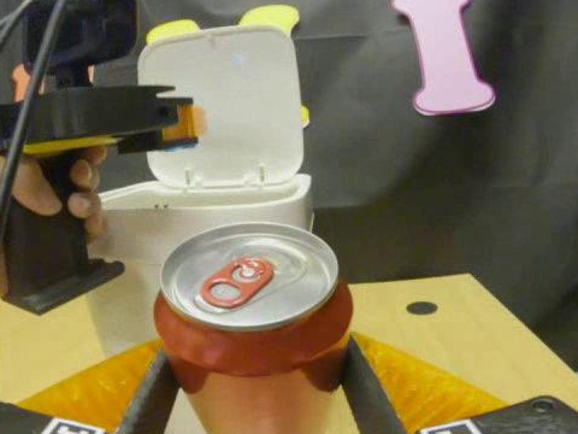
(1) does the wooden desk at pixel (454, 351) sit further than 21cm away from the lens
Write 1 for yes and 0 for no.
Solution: 1
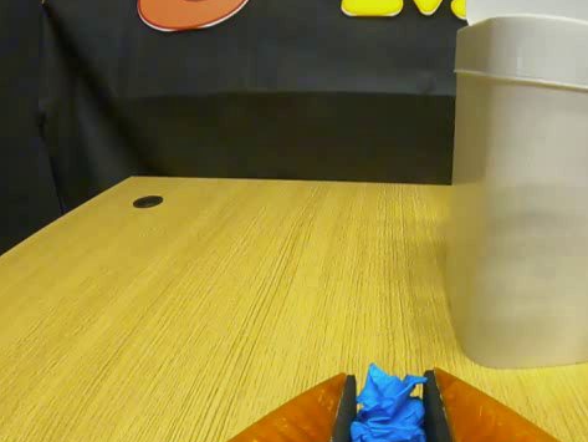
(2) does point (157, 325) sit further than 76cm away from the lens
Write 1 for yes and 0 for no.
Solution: 0
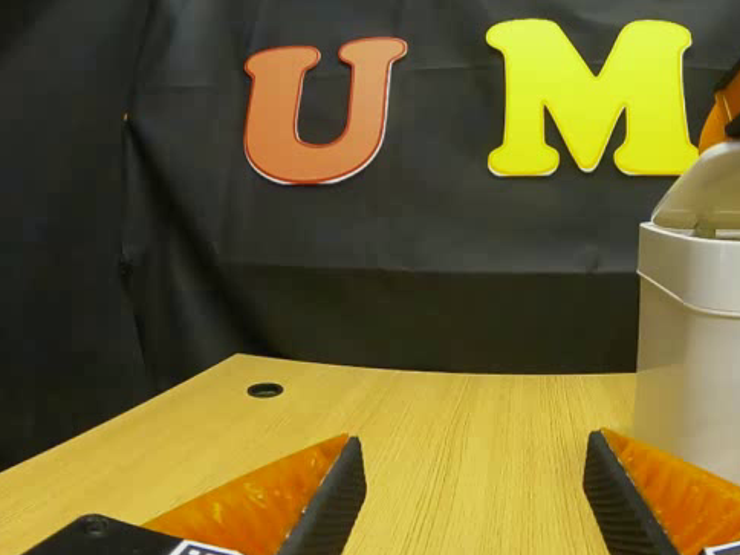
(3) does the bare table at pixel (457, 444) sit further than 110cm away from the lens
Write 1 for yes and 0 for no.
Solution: 0
